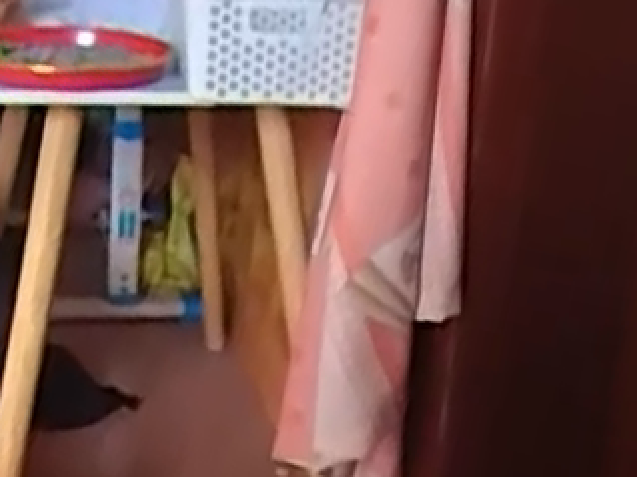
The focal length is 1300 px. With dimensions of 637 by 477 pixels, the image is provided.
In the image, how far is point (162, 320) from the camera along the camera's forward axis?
2526 mm

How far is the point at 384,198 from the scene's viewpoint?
4.113ft

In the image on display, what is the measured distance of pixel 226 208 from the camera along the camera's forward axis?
8.180 ft

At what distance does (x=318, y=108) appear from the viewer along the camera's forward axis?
52.28 inches

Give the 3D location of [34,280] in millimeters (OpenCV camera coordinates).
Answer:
(-332, 49, 1517)

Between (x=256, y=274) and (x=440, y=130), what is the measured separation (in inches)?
50.35

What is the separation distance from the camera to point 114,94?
1321 mm

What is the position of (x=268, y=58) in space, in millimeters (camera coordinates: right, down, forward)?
(-50, -179, 1291)

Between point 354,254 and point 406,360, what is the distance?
5.67 inches

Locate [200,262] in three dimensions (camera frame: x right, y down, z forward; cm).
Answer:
(-22.6, 4.6, 248.7)

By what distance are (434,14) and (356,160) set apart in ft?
0.52

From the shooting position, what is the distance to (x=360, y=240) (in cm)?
126.9

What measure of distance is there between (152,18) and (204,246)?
0.97 m

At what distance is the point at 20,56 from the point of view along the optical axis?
4.486 ft

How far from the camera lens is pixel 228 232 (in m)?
2.50

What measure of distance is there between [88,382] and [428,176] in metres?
1.09

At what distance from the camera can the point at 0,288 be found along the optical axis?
1.64m

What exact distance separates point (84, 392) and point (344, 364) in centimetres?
99.9
